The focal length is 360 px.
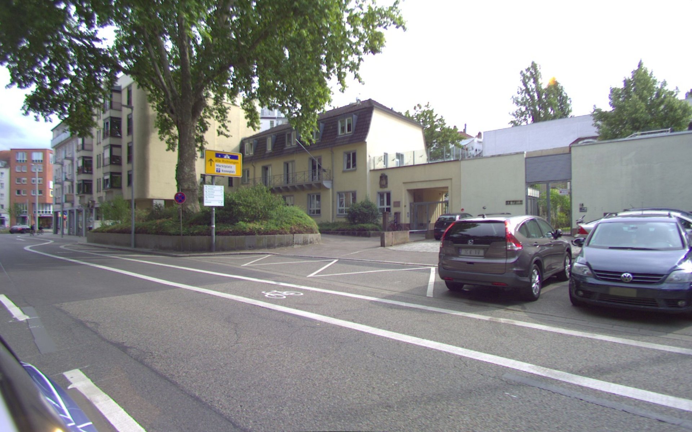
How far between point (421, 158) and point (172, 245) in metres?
24.7

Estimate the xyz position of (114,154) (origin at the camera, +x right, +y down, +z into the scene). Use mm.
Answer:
(-22119, -5731, 35191)

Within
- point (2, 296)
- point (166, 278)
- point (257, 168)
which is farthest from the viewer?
point (257, 168)

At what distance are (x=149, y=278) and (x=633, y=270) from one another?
11077 mm

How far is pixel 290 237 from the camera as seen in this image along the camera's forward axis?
18975 millimetres

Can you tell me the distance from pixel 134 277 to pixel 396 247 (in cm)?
1149

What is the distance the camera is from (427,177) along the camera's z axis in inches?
1006

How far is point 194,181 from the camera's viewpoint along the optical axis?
2176 centimetres

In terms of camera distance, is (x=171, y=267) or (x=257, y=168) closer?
(x=171, y=267)

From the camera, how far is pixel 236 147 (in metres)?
40.4

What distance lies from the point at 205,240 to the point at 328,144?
16.0m

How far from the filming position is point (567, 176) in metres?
20.0

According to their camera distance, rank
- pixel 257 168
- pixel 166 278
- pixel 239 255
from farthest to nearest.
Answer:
pixel 257 168 > pixel 239 255 > pixel 166 278

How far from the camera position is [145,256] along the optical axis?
64.5ft

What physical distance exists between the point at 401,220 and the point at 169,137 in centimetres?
1910

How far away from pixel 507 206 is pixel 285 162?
20.9 meters

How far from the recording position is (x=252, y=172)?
3874cm

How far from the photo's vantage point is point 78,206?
45.7 metres

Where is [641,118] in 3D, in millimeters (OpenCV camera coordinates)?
(21277, -6590, 25452)

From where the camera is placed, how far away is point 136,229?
2308 centimetres

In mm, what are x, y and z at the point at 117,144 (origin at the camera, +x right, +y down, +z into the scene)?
(-21889, -6657, 35239)

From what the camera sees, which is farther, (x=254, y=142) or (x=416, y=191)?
(x=254, y=142)

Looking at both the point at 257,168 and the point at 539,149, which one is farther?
the point at 539,149
